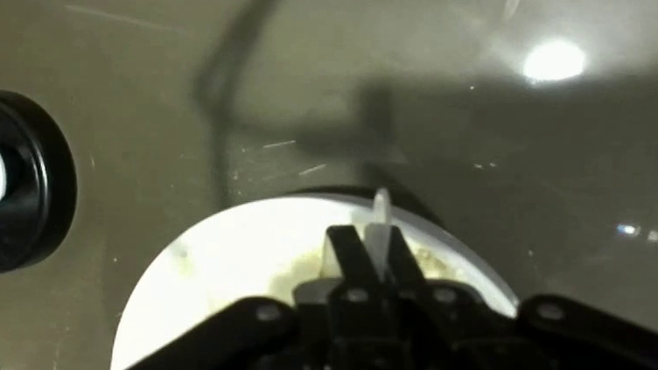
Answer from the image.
Input: So how far away from us is point <61, 202> in this picture? Answer in centimetres. Use a full sentence.
Output: Point <61, 202> lies at roughly 31.0 centimeters from the camera.
Input: Is the white bowl at <191, 278> in excess of 50 centimeters from the lens?
Output: No
Input: How far from the camera would you say point <16, 145> is? Answer in centimetres. Use a full sentence.
Output: The z-distance from the camera to point <16, 145> is 29.6 centimeters.
Input: I'd like the distance from the camera to point <114, 206>. Answer in centimetres. Use a full sentence.
Output: Seen from the camera, point <114, 206> lies at a depth of 31.4 centimeters.
Input: Depth reading at point <85, 332>? Answer in centimetres. Use a full sentence.
Output: Point <85, 332> sits 32.7 centimeters from the camera.
Input: Say the depth of point <109, 81>. Answer in centimetres. Use a full sentence.
Output: The camera sees point <109, 81> at a depth of 30.6 centimeters.
Input: How far is it from point <173, 233> over to the white bowl at <191, 278>? Answer in centimetres. Use a full sentence.
Output: The 3D distance between point <173, 233> and the white bowl at <191, 278> comes to 8.4 centimeters.
